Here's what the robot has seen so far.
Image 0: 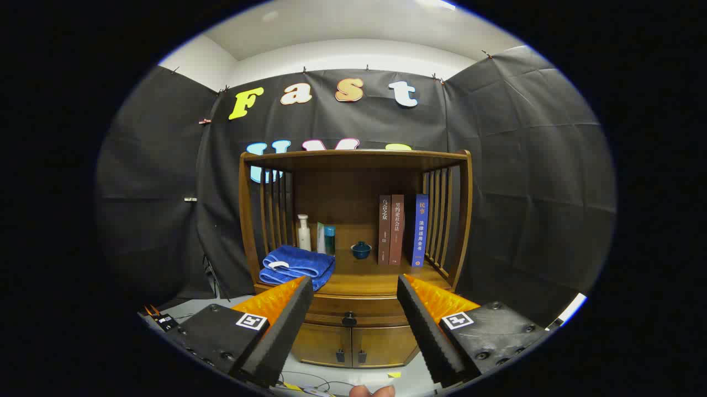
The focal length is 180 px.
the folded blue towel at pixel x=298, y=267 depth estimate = 0.440m.
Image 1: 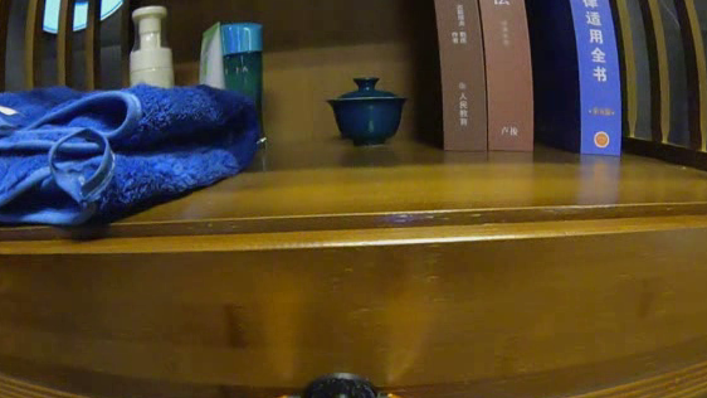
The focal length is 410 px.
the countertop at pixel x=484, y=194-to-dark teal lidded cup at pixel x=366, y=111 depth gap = 0.202m.
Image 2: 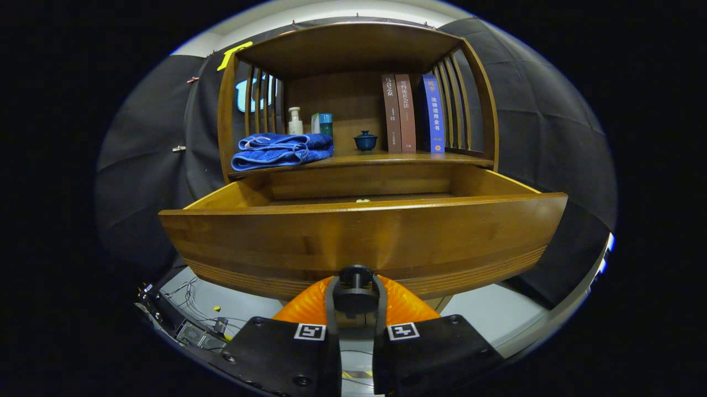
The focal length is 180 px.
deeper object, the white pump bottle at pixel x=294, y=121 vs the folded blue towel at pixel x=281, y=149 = The white pump bottle.
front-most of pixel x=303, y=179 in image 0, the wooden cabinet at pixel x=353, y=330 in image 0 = The wooden cabinet at pixel x=353, y=330 in image 0.
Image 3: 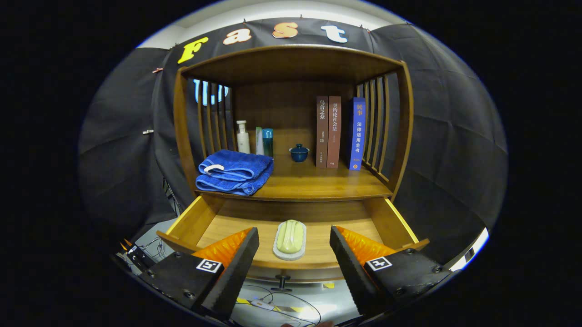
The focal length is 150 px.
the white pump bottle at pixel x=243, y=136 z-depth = 0.508m.
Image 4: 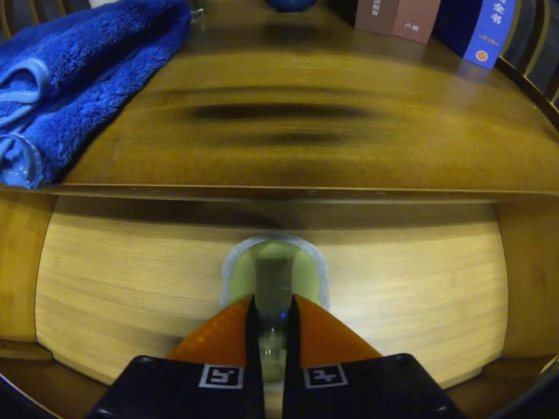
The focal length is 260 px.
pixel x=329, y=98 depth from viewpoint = 0.112m.
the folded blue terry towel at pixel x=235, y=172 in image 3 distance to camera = 0.353m.
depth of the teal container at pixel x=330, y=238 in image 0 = 0.625m.
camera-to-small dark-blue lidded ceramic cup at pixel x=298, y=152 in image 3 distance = 0.528m.
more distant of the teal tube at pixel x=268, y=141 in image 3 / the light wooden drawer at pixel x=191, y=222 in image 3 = The teal tube.
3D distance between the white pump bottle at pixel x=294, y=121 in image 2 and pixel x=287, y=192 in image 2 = 0.248m.
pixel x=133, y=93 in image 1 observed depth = 0.162m.
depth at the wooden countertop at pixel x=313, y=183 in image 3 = 0.392m.
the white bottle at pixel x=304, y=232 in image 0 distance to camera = 0.623m.
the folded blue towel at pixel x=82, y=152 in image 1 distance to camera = 0.139m.
